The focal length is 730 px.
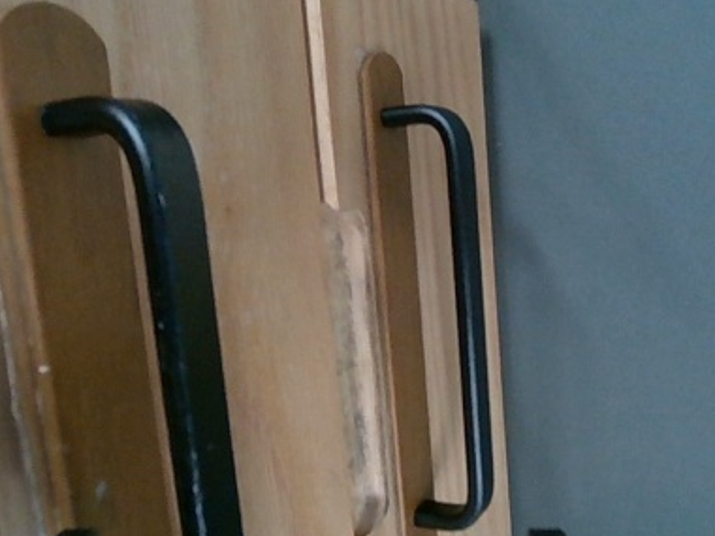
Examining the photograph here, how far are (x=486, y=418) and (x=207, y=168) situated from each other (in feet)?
0.523

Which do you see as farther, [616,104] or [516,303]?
[516,303]

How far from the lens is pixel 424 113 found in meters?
0.263

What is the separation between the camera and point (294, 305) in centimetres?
22.1

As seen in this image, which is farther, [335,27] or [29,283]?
[335,27]

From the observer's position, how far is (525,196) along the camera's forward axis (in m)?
0.389

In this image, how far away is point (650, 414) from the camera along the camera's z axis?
0.373m

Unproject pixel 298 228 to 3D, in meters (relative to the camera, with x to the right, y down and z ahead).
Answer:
(-0.018, -0.012, 0.225)

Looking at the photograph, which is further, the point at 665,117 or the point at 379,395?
the point at 665,117

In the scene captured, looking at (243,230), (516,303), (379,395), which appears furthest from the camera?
(516,303)

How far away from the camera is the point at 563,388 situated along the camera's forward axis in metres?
0.393

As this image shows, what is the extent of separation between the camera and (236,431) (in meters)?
0.192

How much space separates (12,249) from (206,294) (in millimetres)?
38

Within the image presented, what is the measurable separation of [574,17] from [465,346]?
18.6 cm

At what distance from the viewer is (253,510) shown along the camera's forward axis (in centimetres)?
19.8

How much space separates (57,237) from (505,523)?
1.054ft

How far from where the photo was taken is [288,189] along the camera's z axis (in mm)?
221

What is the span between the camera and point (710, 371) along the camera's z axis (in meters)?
0.356

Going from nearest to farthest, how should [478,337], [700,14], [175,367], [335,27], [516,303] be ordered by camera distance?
[175,367]
[335,27]
[478,337]
[700,14]
[516,303]

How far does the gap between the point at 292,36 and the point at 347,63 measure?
2.7 centimetres

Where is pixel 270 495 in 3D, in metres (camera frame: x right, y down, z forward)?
(-0.025, 0.065, 0.206)

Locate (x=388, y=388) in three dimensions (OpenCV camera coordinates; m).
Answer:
(0.011, 0.045, 0.268)

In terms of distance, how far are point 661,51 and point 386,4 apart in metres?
0.151
